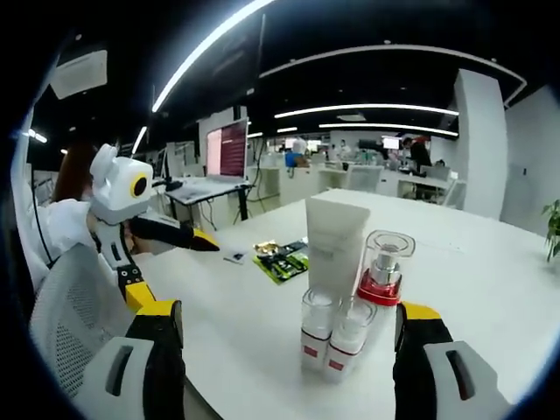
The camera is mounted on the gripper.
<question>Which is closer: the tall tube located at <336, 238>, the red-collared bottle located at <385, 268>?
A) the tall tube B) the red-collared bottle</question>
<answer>B</answer>
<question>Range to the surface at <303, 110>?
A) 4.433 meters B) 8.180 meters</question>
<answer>A</answer>
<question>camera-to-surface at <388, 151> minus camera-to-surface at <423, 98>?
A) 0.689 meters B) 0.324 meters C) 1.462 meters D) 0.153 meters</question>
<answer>C</answer>
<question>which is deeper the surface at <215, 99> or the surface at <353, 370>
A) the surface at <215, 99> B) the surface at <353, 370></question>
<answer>A</answer>
